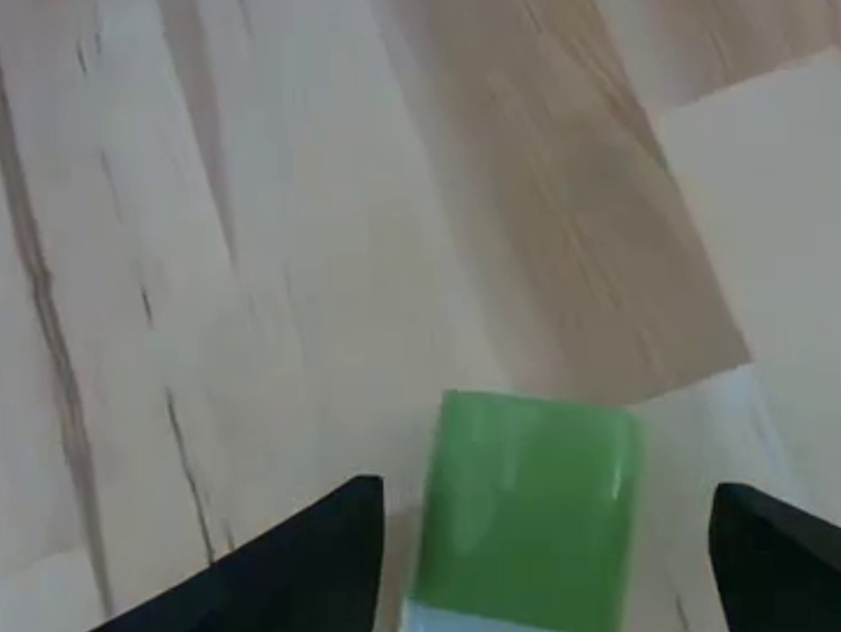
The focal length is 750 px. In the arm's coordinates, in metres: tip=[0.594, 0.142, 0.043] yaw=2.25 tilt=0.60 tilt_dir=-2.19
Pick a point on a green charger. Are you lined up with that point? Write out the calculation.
Green charger: at (523, 535)
Going straight down, the gripper lands at: (551, 515)
Offset right in the image: about -0.003 m
Offset up in the image: about -0.002 m
Image right, in the arm's axes = (cos(yaw), sin(yaw)) = (cos(2.25), sin(2.25)) = (-0.628, 0.778)
Image up, in the arm's axes = (-sin(yaw), cos(yaw)) = (-0.778, -0.628)
Move = offset right * image right + offset up * image up = -0.003 * (-0.628, 0.778) + (-0.002) * (-0.778, -0.628) = (0.003, -0.001) m
New position = tip + move = (0.594, 0.142) + (0.003, -0.001) = (0.597, 0.141) m
Distance to move = sqrt(0.003^2 + (-0.001)^2) = 0.003 m
Lined up (within 0.02 m)? 0.003 < 0.02, so yes
